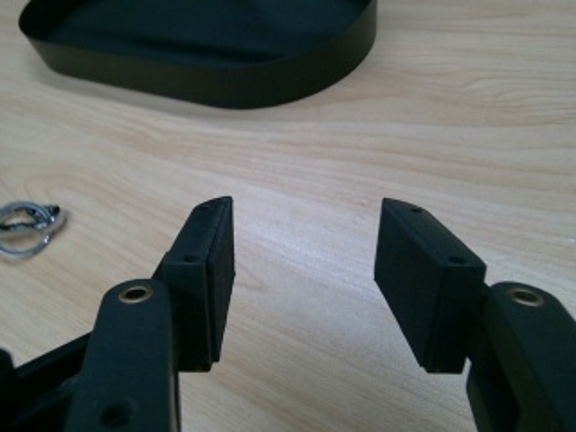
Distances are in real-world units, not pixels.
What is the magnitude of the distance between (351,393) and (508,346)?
8.6 cm

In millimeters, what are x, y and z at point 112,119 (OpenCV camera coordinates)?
(-117, -64, 256)

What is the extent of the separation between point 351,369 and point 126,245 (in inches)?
4.79

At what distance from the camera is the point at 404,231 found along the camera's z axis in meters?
0.090

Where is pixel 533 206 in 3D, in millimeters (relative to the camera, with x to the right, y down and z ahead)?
(104, -4, 169)

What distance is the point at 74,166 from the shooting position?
235 millimetres

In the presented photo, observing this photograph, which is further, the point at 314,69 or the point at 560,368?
the point at 314,69

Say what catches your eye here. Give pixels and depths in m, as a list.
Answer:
- clip (26, 225): 0.201 m

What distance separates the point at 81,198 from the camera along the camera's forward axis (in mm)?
217

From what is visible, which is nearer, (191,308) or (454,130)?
(191,308)

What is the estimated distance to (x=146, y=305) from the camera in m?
0.066

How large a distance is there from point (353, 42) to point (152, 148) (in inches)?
5.29

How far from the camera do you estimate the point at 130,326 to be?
61 mm

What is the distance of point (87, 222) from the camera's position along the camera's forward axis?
0.206m

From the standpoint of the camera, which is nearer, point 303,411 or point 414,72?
point 303,411

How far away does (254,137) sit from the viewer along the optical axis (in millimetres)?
222

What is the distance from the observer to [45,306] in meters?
0.178
